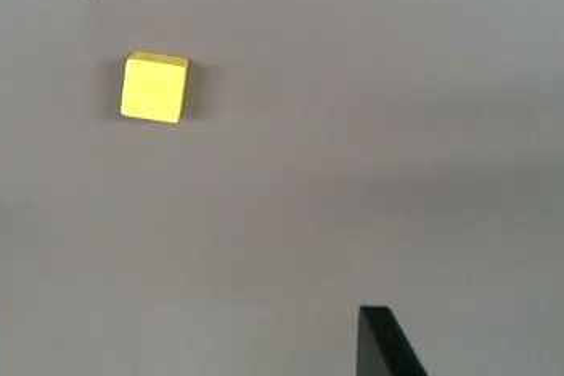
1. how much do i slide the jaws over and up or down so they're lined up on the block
Left: 41 millimetres, then up: 33 millimetres
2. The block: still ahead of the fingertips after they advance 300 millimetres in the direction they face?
Yep
